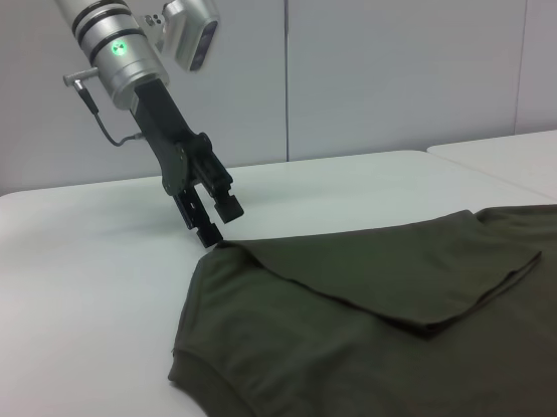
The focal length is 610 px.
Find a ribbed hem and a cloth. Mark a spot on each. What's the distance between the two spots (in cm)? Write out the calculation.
Ribbed hem: at (193, 377), depth ≈ 35.8 cm
Cloth: at (417, 325), depth ≈ 40.7 cm
Gap in the image plane ≈ 14.7 cm
Depth gap = 40.7 - 35.8 = 4.9 cm
Total distance = √(gap in the image plane² + depth gap²) = √(14.7² + 4.9²) = 15.5 cm
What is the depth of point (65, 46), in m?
0.761
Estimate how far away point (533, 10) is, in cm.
93.4
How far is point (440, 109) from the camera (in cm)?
94.0
